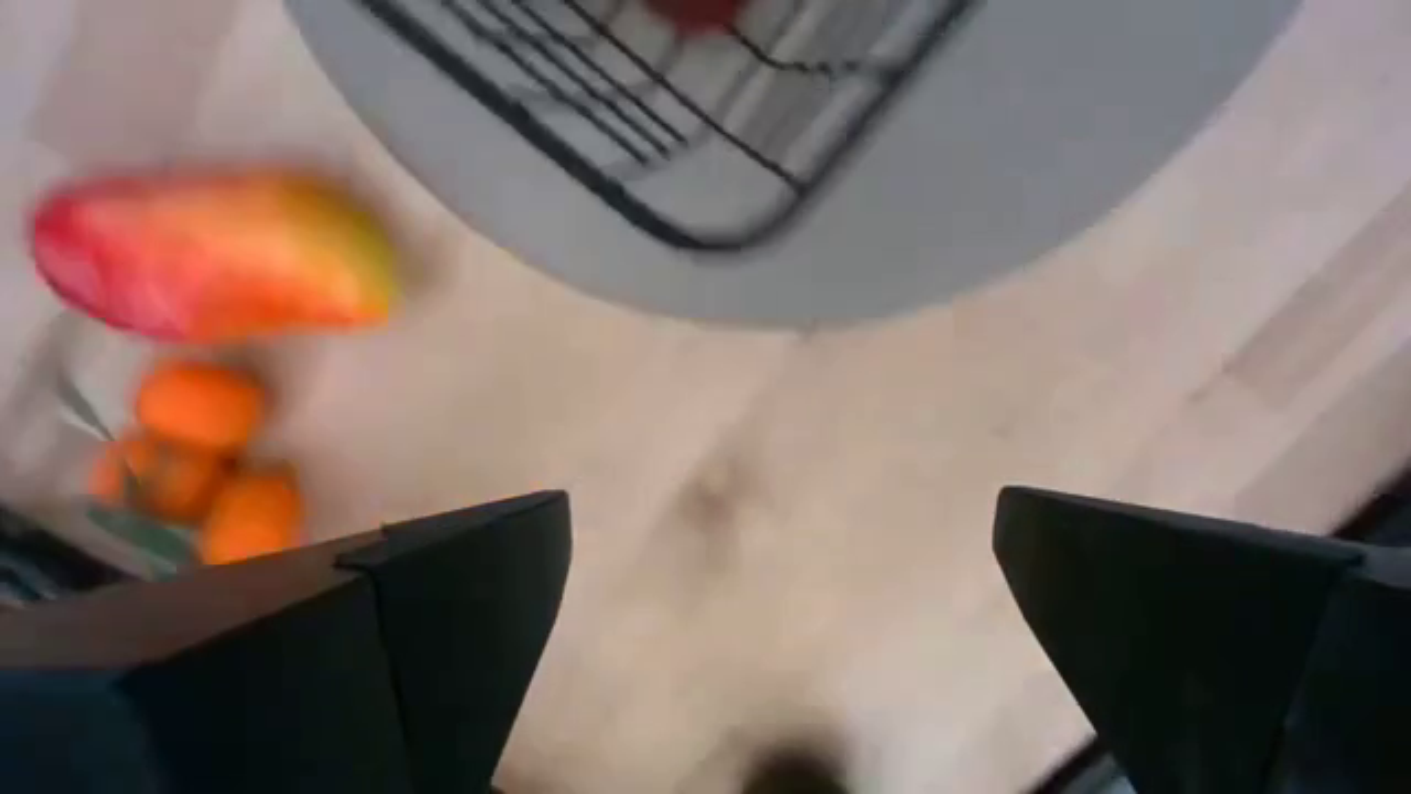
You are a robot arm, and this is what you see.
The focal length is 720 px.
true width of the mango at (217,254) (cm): 5.7
